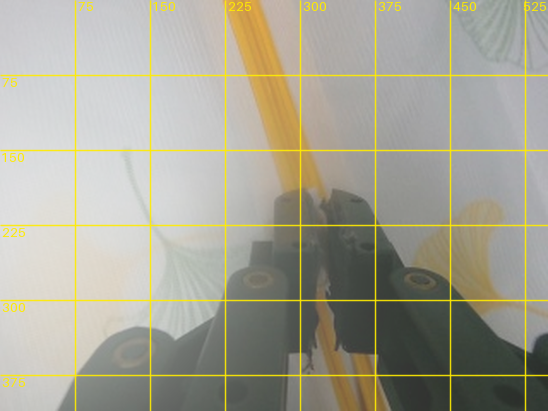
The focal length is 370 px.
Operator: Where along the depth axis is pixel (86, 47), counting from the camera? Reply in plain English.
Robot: The distance from the camera to pixel (86, 47) is 118 mm.
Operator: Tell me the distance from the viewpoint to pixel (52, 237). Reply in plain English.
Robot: The camera's distance to pixel (52, 237) comes out to 110 mm.
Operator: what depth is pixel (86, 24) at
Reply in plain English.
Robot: The photo places pixel (86, 24) at a depth of 118 mm.
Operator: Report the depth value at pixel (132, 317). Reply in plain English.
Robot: Pixel (132, 317) appears at a camera distance of 109 mm.
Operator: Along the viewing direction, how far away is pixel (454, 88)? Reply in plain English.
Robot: From where the picture was taken, pixel (454, 88) is about 124 mm away.
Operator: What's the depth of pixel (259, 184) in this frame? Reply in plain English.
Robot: Seen from the camera, pixel (259, 184) lies at a depth of 99 mm.
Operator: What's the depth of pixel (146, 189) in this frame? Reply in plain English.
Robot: The camera is separated from pixel (146, 189) by 114 mm.
